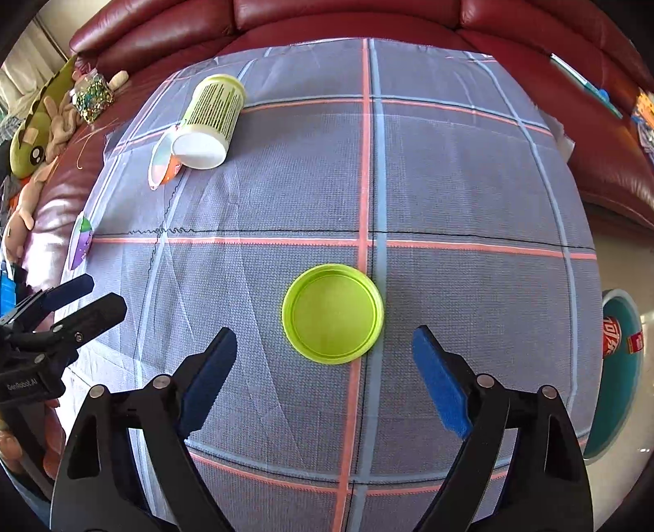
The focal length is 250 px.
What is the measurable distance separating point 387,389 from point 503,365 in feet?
0.255

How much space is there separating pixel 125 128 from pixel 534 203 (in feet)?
2.038

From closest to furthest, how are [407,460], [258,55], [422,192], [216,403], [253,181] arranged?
[407,460] < [216,403] < [422,192] < [253,181] < [258,55]

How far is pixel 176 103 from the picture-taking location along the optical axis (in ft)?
0.845

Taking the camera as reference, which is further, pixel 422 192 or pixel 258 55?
pixel 258 55

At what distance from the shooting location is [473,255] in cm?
14.6

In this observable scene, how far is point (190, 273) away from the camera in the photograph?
0.166 metres

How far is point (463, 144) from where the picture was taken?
0.174 metres

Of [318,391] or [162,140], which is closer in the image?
[318,391]

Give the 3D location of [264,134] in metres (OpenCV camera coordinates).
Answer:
(-0.056, -0.119, 0.201)

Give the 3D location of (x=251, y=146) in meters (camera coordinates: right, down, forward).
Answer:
(-0.066, -0.105, 0.198)

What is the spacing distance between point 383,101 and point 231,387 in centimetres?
26.6

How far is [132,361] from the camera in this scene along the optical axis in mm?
149

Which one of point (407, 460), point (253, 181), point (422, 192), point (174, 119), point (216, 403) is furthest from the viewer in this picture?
point (174, 119)

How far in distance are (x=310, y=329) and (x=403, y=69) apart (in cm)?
29.3

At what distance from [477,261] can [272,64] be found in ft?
1.095

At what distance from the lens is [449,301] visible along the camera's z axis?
14.0 centimetres

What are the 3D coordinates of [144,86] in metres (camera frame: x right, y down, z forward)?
(-0.470, -0.464, 0.397)

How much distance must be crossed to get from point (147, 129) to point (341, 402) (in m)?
0.391

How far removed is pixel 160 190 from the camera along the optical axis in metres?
0.199

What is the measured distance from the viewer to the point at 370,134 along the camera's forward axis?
18.6cm

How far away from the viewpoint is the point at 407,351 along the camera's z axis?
0.440 feet
